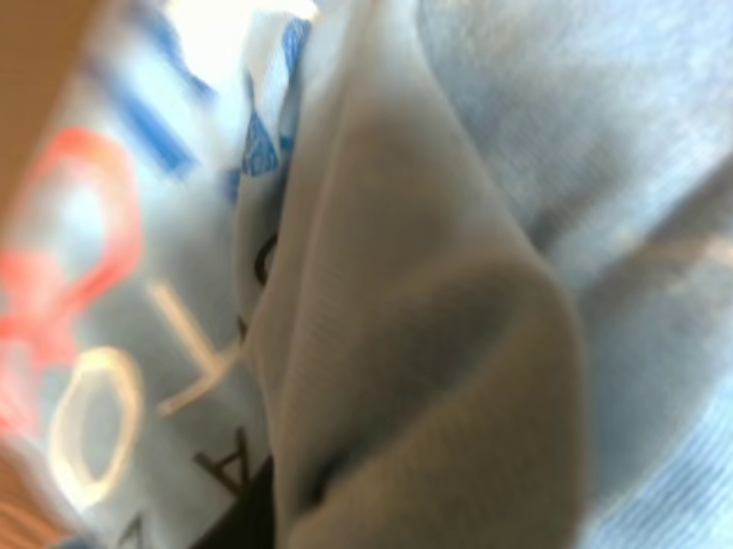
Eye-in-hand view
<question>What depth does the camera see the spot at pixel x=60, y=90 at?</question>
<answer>Its depth is about 28.9 centimeters.</answer>
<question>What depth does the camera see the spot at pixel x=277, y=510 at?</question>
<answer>Its depth is about 6.5 centimeters.</answer>
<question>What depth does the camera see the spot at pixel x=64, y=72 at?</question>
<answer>Its depth is about 29.0 centimeters.</answer>
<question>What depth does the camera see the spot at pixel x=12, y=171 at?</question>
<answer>Its depth is about 28.8 centimeters.</answer>
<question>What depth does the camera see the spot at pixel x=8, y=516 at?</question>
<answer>Its depth is about 28.7 centimeters.</answer>
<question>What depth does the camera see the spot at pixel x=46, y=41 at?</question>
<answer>Its depth is about 29.5 centimeters.</answer>
